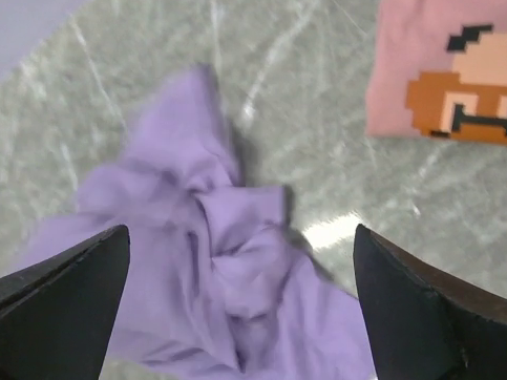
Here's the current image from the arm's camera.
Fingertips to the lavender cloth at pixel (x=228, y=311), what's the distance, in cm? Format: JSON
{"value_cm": 24.2}
